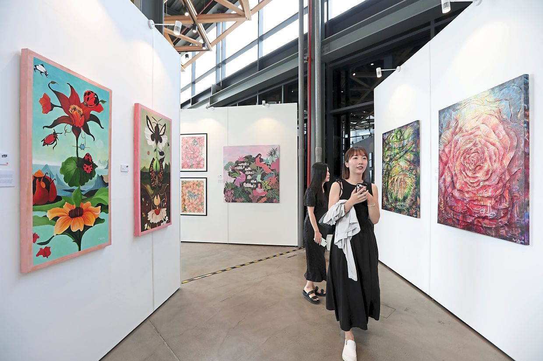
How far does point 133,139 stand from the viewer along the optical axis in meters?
2.74

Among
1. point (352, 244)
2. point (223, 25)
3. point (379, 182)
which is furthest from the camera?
point (223, 25)

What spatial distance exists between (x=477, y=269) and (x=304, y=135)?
178 inches

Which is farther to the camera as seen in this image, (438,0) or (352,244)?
(438,0)

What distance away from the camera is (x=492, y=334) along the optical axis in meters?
2.40

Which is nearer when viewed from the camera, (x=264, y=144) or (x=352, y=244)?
(x=352, y=244)

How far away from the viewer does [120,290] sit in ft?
8.20

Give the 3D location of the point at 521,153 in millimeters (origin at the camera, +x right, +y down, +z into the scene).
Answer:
(1977, -217, 2131)

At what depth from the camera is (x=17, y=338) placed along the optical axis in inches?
62.9

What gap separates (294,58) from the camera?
6.62 metres

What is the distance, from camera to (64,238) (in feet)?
6.19

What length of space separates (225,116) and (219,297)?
14.2ft

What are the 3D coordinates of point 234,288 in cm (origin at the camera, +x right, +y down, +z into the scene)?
(-51, 152, 378)

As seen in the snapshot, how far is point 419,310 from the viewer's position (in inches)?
121

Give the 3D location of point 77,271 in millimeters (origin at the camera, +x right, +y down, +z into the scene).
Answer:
(-1462, 687, 2027)

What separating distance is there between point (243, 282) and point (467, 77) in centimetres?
376

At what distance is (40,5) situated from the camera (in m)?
1.75

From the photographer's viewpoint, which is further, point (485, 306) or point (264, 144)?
point (264, 144)

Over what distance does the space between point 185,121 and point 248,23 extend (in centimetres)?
379

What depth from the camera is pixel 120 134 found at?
2.54 meters

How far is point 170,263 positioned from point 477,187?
3560 mm

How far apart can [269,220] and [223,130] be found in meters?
2.42

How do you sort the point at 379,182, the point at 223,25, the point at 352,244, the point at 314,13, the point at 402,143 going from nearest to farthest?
the point at 352,244, the point at 402,143, the point at 379,182, the point at 314,13, the point at 223,25
